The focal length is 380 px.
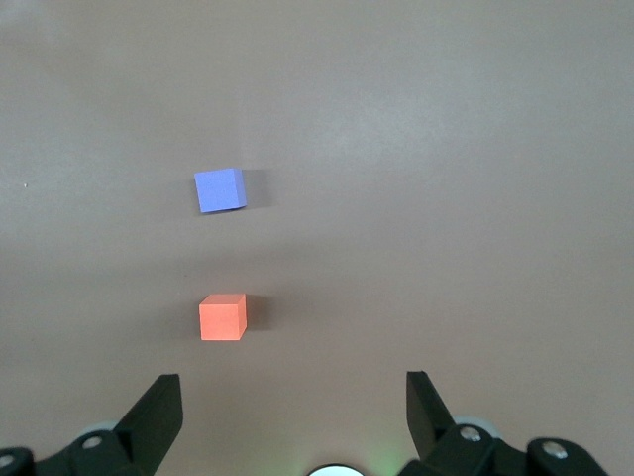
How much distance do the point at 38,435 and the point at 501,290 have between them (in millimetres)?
900

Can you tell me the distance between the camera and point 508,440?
70.3 centimetres

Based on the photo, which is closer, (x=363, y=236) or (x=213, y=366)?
(x=363, y=236)

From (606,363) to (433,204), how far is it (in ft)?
1.40

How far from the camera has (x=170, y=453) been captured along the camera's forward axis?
72.5 cm

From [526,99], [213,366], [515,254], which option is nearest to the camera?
[526,99]

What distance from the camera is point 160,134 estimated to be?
0.63 m

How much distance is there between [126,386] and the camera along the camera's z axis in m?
0.70

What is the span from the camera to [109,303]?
678 millimetres

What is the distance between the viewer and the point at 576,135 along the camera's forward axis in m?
0.61

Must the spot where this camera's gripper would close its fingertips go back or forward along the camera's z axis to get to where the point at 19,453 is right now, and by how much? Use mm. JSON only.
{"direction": "back", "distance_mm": 66}

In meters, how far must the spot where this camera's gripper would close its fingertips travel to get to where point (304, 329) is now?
0.52

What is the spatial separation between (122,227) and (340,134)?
402 mm

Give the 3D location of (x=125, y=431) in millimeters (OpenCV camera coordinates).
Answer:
(-58, 58, 114)

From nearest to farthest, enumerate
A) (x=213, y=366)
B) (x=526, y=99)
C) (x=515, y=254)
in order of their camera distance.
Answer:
(x=526, y=99), (x=515, y=254), (x=213, y=366)

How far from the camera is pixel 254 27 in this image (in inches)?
23.43

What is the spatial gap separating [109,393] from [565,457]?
0.80 m

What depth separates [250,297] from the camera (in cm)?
66.9

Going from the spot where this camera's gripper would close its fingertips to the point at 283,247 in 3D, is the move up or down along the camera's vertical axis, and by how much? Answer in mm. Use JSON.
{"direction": "up", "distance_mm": 46}

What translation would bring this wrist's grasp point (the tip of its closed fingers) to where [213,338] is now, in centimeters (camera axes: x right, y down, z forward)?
(-16.0, 10.0, 45.4)

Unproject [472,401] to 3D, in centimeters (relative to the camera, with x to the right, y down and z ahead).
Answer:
(27.7, 29.4, 69.2)

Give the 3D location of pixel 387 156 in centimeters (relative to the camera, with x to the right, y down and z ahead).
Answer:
(11.1, -13.5, 62.3)

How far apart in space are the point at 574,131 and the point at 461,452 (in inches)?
26.54

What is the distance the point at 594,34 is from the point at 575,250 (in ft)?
1.11

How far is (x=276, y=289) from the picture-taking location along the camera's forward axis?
0.67 m

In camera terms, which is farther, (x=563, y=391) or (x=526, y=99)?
(x=563, y=391)
